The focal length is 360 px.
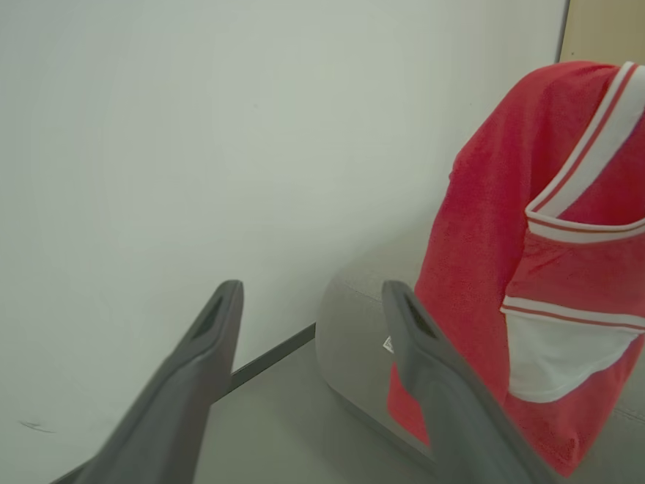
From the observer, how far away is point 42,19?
1.402 feet

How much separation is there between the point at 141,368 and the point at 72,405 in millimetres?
118

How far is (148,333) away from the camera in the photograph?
64.8 cm

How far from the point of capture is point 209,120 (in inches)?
24.54

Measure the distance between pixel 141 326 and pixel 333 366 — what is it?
1.155ft

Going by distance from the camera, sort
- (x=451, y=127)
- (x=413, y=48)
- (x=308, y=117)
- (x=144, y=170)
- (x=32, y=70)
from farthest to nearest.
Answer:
(x=451, y=127) → (x=413, y=48) → (x=308, y=117) → (x=144, y=170) → (x=32, y=70)

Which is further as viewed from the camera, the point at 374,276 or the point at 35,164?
the point at 374,276

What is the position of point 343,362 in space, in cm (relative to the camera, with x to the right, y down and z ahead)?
(3.6, 20.8, 61.5)

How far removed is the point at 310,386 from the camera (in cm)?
86.4

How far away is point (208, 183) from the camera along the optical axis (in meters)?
0.654

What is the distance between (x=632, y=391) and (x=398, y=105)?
0.823m

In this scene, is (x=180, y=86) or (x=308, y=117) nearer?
(x=180, y=86)

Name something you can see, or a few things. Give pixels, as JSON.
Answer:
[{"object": "clothing", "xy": [481, 227]}]

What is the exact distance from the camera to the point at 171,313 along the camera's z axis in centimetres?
67.2

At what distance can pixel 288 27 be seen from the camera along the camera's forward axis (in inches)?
26.37

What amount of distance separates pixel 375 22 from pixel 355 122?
22.8 cm

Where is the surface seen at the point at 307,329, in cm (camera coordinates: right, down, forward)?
(-4.1, 23.5, 95.6)

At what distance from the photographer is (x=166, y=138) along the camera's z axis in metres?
0.579
